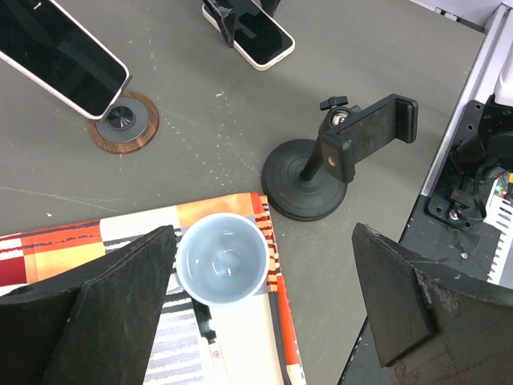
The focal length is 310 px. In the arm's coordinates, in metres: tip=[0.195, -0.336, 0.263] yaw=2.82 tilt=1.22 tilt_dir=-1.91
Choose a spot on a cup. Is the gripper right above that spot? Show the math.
Cup: pixel (223, 250)
Where the gripper would land: (256, 271)
Error right in the picture ≈ -0.038 m
Error up in the picture ≈ 0.028 m
Picture right, in the arm's axes = (cos(yaw), sin(yaw)) = (cos(2.82), sin(2.82)) = (-0.949, 0.316)
Picture up, in the arm's axes = (-sin(yaw), cos(yaw)) = (-0.316, -0.949)
Move = error right · picture right + error up · picture up = -0.038 · (-0.949, 0.316) + 0.028 · (-0.316, -0.949) = (0.027, -0.039) m
Goal = tip + move = (0.195, -0.336) + (0.027, -0.039) = (0.222, -0.375) m
Distance to move = √(0.027² + (-0.039)²) = 0.047 m
Lined up (within 0.02 m)? 0.047 ≥ 0.02, so no
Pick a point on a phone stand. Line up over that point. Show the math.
Phone stand: pixel (303, 190)
Where the gripper would land: (256, 271)
Error right in the picture ≈ 0.059 m
Error up in the picture ≈ 0.106 m
Picture right, in the arm's axes = (cos(yaw), sin(yaw)) = (cos(2.82), sin(2.82)) = (-0.949, 0.316)
Picture up, in the arm's axes = (-sin(yaw), cos(yaw)) = (-0.316, -0.949)
Move = error right · picture right + error up · picture up = 0.059 · (-0.949, 0.316) + 0.106 · (-0.316, -0.949) = (-0.089, -0.082) m
Goal = tip + move = (0.195, -0.336) + (-0.089, -0.082) = (0.106, -0.418) m
Distance to move = √((-0.089)² + (-0.082)²) = 0.121 m
Lined up to begin with (within 0.02 m)? 0.121 ≥ 0.02, so no
